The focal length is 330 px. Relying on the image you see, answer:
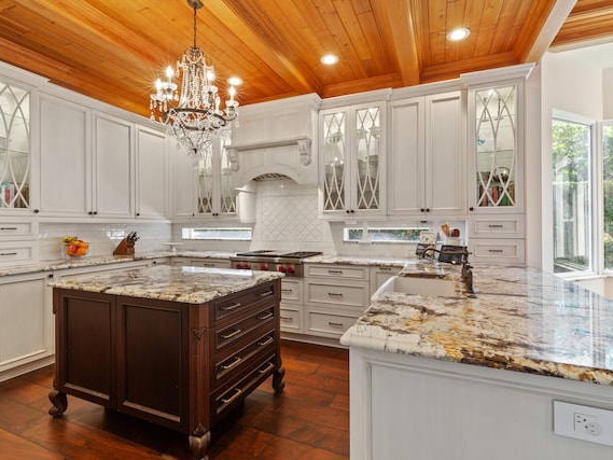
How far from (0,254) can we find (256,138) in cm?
264

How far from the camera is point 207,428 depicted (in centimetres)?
172

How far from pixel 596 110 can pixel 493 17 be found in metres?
1.76

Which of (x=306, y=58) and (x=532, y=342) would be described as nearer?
(x=532, y=342)

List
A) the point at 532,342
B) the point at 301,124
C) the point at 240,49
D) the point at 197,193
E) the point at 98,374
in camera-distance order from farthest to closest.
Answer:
the point at 197,193, the point at 301,124, the point at 240,49, the point at 98,374, the point at 532,342

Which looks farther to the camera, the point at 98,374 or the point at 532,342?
the point at 98,374

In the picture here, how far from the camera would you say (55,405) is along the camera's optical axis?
7.02ft

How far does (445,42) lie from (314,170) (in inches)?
67.6

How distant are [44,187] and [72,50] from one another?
130 centimetres

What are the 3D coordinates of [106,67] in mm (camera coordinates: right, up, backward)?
(-2008, 1630, -3314)

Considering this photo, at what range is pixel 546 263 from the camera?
2.97 m

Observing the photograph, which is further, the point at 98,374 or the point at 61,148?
the point at 61,148

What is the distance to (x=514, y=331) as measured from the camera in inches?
41.9

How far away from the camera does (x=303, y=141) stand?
366 centimetres

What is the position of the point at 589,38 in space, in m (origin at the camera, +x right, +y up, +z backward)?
(2.40, 1.63, -2.80)

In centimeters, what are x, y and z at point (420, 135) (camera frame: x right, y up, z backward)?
(116, 96, -336)

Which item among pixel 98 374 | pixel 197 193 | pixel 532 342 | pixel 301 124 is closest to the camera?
pixel 532 342

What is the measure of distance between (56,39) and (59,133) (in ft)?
2.91

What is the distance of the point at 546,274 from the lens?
2346mm

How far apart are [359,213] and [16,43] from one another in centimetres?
353

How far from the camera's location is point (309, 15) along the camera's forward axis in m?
2.52

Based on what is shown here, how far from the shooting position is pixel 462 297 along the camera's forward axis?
1.56 meters

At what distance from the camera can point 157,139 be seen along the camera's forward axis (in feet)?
14.5
